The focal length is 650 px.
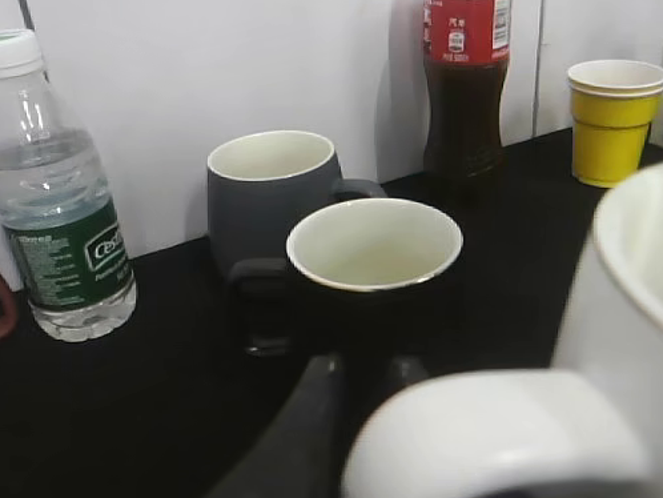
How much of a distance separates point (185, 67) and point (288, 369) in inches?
8.52

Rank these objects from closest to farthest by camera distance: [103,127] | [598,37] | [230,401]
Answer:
[230,401] < [103,127] < [598,37]

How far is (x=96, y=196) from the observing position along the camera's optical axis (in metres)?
0.36

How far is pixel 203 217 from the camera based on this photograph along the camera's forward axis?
479 millimetres

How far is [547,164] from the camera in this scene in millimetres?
544

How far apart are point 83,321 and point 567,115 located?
463 millimetres

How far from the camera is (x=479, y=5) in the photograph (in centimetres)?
43.0

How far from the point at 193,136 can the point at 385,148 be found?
6.24 inches

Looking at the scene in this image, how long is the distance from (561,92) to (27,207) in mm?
463

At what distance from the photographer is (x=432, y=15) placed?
0.45 metres

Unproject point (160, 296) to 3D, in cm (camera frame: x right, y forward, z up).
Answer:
(-10.7, 41.4, -2.9)

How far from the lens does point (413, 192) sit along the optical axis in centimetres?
51.9

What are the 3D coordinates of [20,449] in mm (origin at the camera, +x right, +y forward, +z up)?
(-143, 311, -92)

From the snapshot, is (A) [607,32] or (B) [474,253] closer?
(B) [474,253]

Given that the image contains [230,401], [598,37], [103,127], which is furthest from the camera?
[598,37]

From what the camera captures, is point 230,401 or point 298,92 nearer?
point 230,401

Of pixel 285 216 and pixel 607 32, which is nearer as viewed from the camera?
pixel 285 216

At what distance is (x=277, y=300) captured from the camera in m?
0.32

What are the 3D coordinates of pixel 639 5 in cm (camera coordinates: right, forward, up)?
(28.5, 59.7, 22.5)

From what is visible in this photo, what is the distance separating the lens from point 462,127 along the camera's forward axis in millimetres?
465

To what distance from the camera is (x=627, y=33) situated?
60.3 cm

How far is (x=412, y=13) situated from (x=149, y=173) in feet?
0.74

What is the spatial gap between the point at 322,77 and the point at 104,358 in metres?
0.25
